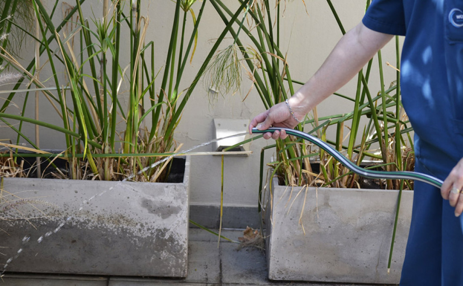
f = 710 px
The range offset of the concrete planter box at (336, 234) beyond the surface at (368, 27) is 0.7m.
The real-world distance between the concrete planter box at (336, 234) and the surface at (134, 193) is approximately 0.7m.
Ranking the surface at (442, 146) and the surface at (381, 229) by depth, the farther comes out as the surface at (381, 229).
